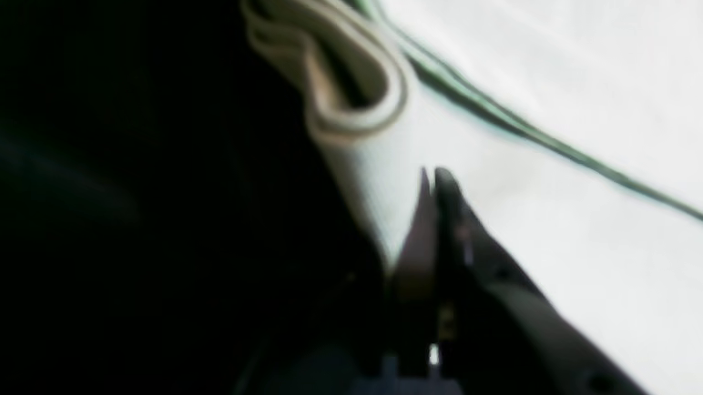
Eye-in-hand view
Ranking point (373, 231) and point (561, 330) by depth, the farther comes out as point (373, 231).
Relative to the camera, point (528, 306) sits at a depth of 7.4 centimetres.
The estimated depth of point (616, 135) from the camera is 16.0 centimetres.
